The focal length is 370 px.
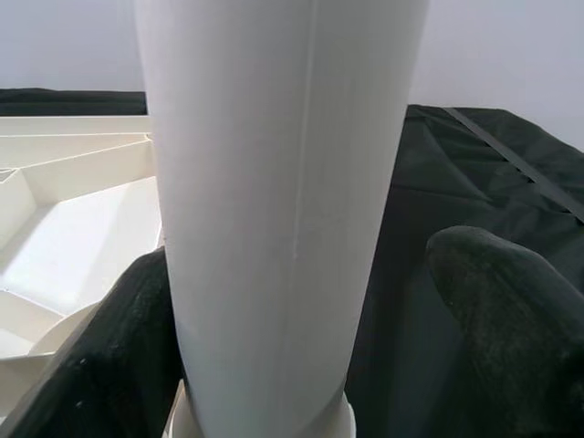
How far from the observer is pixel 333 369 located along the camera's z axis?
0.070 m

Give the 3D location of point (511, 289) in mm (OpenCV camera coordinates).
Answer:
(40, 14, 66)

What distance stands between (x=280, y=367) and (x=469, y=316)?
0.042 meters

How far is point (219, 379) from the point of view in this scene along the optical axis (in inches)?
2.57

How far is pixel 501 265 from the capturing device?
71 millimetres

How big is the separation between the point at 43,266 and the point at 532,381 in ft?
1.022

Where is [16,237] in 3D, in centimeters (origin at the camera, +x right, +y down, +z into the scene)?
(-22.3, 1.9, 29.9)

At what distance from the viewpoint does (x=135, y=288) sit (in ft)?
0.220

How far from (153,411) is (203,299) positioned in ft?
0.079

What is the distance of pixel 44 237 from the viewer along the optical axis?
303 millimetres

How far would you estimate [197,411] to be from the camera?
0.072 m

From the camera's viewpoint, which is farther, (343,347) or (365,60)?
(343,347)

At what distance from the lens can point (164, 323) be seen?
6.6 centimetres

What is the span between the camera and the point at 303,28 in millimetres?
46

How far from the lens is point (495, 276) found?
0.070 meters

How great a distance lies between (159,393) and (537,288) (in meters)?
0.069

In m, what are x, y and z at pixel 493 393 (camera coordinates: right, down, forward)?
(0.039, 0.035, 0.071)

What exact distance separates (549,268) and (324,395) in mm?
48

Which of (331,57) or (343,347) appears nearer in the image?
(331,57)

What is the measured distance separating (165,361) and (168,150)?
0.039 m
